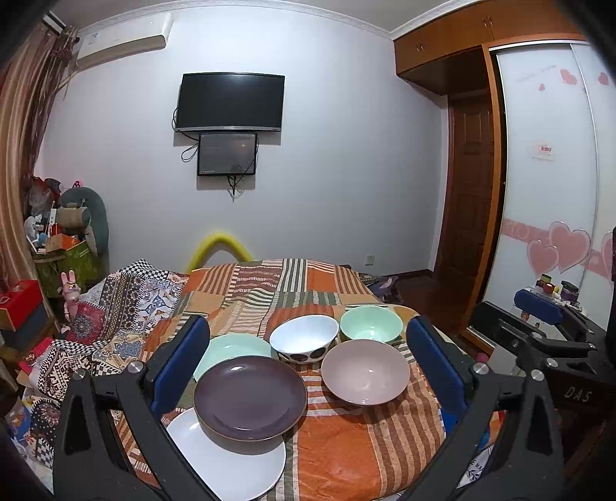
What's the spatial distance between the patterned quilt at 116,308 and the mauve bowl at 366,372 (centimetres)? Close to 92.9 cm.
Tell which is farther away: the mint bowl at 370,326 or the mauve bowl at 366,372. My answer is the mint bowl.
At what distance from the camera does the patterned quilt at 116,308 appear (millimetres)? It's roughly 691 mm from the lens.
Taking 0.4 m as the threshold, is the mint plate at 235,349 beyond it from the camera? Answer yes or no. Yes
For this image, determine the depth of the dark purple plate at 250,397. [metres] That's 0.337 m.
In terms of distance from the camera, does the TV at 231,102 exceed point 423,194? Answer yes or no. No
